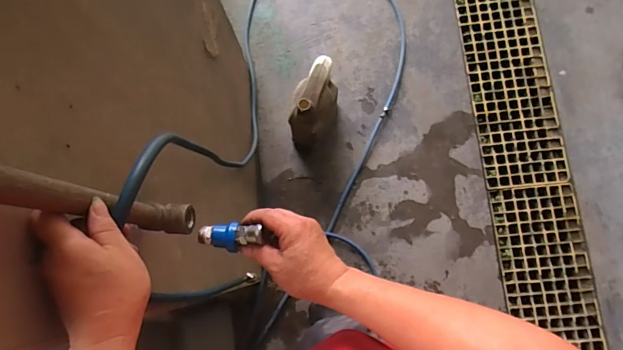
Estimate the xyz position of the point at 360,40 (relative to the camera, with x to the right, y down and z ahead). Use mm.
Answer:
(185, -506, 1524)

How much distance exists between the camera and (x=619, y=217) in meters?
1.335

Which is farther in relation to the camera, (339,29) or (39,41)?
(339,29)

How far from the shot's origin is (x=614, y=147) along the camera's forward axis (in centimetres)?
135.3

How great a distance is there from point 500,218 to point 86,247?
134.3cm

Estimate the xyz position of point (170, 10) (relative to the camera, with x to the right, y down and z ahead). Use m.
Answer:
(-0.246, -0.286, 0.703)

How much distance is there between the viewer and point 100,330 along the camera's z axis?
302mm

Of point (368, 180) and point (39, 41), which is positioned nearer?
point (39, 41)

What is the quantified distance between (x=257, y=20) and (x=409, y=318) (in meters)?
1.424

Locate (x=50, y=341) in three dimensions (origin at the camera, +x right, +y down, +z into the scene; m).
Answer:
(-0.215, 0.137, 0.327)

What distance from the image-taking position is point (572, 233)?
134.5 centimetres

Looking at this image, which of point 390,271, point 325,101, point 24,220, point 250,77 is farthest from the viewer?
point 250,77

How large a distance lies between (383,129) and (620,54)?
84.4 cm

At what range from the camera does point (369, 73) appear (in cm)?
148.2

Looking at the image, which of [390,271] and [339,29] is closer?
[390,271]

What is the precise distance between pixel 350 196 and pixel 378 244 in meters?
0.187

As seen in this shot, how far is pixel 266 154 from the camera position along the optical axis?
1.447m

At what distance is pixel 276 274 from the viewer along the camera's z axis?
0.434 m

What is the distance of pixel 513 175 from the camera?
138.7cm

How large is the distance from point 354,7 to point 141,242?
4.344 ft

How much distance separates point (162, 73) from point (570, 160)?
1.331 metres

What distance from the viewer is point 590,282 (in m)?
1.319

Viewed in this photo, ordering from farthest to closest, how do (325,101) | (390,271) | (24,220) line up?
(390,271)
(325,101)
(24,220)
